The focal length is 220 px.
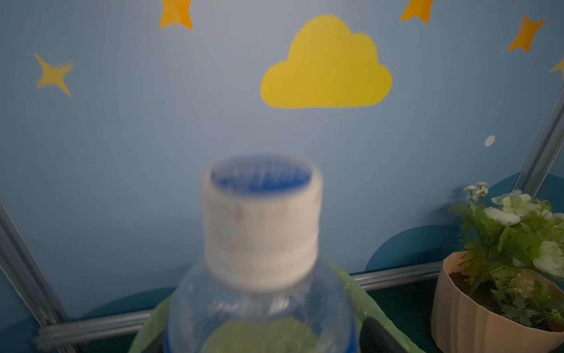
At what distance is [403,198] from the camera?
551mm

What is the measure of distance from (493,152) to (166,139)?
0.714 meters

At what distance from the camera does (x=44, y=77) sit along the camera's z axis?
1.002ft

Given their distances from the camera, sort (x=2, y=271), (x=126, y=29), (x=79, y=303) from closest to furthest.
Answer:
(x=126, y=29) → (x=2, y=271) → (x=79, y=303)

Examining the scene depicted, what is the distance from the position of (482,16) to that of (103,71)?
2.039 feet

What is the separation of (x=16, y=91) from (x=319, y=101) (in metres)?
0.450

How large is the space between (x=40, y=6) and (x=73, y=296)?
0.472 m

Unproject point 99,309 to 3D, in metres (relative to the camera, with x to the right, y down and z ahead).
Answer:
(-0.404, 0.273, 0.441)

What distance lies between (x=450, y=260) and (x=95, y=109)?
29.79 inches

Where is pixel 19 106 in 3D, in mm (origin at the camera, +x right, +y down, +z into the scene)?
(-375, -94, 306)

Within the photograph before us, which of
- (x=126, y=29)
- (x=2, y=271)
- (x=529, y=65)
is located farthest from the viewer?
(x=529, y=65)

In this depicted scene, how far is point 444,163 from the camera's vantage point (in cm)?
54.4

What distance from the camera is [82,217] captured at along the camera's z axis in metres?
0.374

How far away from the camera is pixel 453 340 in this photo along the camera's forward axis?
0.454 meters

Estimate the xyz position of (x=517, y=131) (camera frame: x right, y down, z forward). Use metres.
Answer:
(0.533, -0.091, 0.564)

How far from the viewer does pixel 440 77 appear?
1.524 feet

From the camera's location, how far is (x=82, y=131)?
1.101 ft

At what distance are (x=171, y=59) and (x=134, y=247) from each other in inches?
12.91

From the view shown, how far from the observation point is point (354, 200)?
1.695 feet

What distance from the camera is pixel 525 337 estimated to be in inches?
14.59

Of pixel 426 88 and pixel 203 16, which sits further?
pixel 426 88

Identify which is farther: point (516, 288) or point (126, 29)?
point (516, 288)

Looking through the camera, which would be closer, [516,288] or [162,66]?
[162,66]
